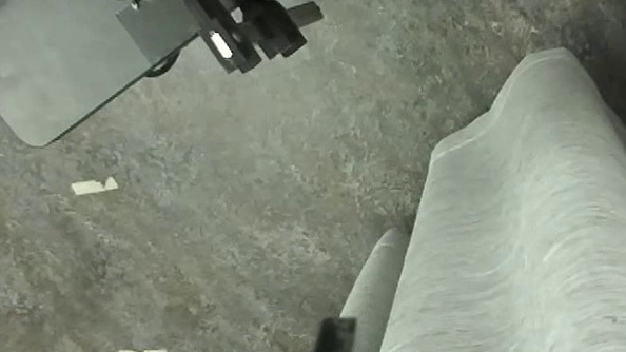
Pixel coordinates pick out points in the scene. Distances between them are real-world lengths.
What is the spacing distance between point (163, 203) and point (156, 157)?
3.95 inches

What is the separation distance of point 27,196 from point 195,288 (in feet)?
1.321

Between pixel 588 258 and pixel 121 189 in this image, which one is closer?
pixel 588 258

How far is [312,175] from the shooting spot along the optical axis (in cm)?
156.4

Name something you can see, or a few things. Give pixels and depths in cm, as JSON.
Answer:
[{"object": "grey floor", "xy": [22, 285], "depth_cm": 182.6}]

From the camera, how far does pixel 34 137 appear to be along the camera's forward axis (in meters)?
0.634

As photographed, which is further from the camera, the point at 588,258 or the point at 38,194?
the point at 38,194

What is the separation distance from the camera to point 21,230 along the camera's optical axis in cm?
178.0

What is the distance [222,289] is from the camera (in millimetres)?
1700

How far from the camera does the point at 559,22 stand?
53.01 inches

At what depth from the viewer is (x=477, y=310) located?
26.73 inches

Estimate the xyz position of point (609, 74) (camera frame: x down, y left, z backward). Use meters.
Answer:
(-0.183, -0.529, -1.347)

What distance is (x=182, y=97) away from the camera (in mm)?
1590

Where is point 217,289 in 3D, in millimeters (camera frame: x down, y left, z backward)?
(248, 204, -1703)

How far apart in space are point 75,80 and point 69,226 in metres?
1.203

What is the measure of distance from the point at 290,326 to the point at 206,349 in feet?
0.699

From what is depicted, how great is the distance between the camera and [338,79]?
149.0 centimetres
